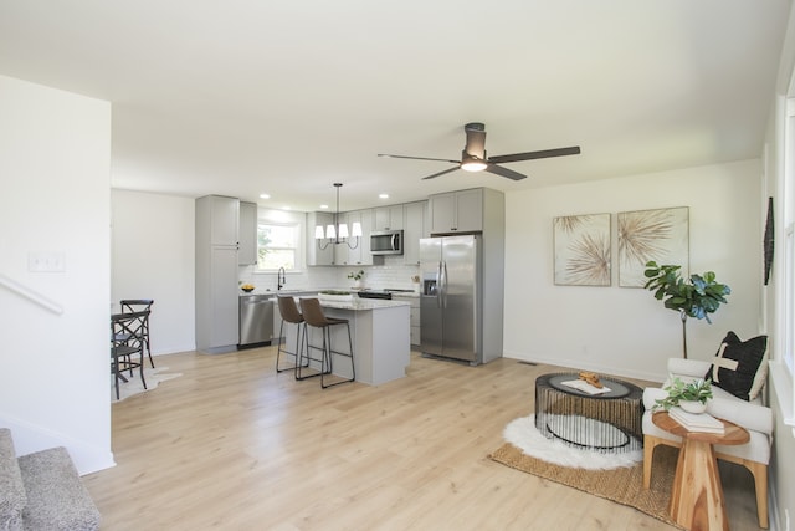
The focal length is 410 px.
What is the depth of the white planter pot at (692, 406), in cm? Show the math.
Edge pixels: (679, 405), (706, 407)
Physical span: about 15.5 cm
Span in the image = sqrt((706 - 679)^2 + (407 - 405)^2) = 27 px
Depth = focal length * physical span / span in the image = 410 * 15.5 / 27 = 235.4 cm
